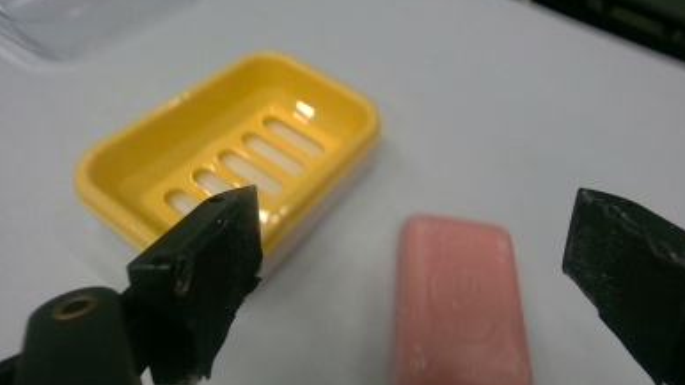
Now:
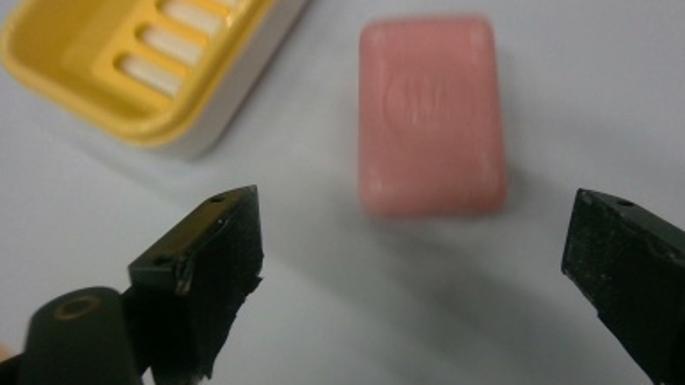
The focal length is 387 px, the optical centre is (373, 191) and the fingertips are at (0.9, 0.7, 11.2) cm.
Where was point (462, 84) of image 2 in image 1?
[492, 280]
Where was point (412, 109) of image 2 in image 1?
[453, 294]
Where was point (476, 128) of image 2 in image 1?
[506, 322]
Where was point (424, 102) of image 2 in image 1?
[462, 290]
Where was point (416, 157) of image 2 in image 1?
[456, 339]
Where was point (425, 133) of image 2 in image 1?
[463, 319]
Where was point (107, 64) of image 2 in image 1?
[158, 197]
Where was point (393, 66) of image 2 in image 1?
[436, 254]
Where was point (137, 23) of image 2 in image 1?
[197, 167]
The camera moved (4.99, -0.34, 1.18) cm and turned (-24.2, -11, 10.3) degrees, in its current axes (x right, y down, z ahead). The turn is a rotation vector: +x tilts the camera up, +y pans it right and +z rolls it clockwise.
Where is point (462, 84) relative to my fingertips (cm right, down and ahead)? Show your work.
Match in image 1: (492, 280)
Lens distortion: small
Corrected for the turn = (492, 280) rotated by (24.2, 11, -10.3) degrees = (581, 83)
Disparity in x = 581 - 462 = 119 px
Pixels from centre = 581 - 373 = 208 px
Depth = (focal length * move right - pixels from centre * move ahead) / disparity = (387 * 4.99 - 208 * 1.18) / 119 = (1931.13 - 245.44) / 119 = 1685.69 / 119 = 14.2 cm
Right of the camera = (x - centre x) * depth / focal length = (462 - 373) * 14.2 / 387 = 3.3 cm
Down from the camera = (y - centre y) * depth / focal length = (84 - 191) * 14.2 / 387 = -3.9 cm
From the fingertips = (right, down, depth) - fingertips = (3.3, -3.9, 14.2) - (0.9, 0.7, 11.2) = (2.4, -4.6, 3.0) cm
Between the fingers? no
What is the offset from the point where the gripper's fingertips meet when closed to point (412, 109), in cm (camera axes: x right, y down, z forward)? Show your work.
Match in image 1: (453, 294)
Lens distortion: small
Corrected for the turn = (453, 294) rotated by (24.2, 11, -10.3) degrees = (537, 105)
Disparity in x = 537 - 412 = 125 px
Pixels from centre = 537 - 373 = 164 px
Depth = (focal length * move right - pixels from centre * move ahead) / disparity = (387 * 4.99 - 164 * 1.18) / 125 = (1931.13 - 193.52) / 125 = 1737.61 / 125 = 13.9 cm
Right of the camera = (x - centre x) * depth / focal length = (412 - 373) * 13.9 / 387 = 1.4 cm
Down from the camera = (y - centre y) * depth / focal length = (109 - 191) * 13.9 / 387 = -2.9 cm
From the fingertips = (right, down, depth) - fingertips = (1.4, -2.9, 13.9) - (0.9, 0.7, 11.2) = (0.5, -3.6, 2.7) cm
Between the fingers? no
